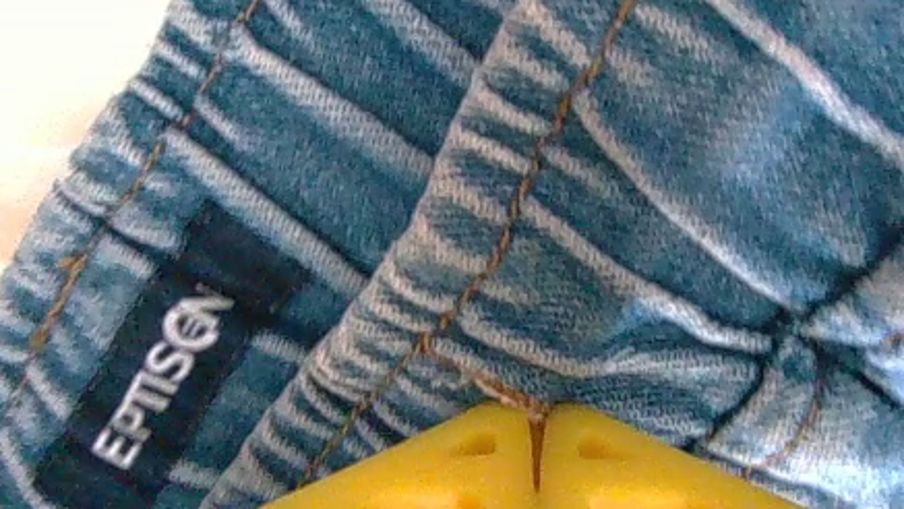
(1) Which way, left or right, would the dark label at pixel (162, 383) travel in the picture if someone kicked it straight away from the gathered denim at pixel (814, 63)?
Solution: left
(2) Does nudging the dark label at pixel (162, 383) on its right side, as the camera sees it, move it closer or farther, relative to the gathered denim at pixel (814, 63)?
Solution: farther
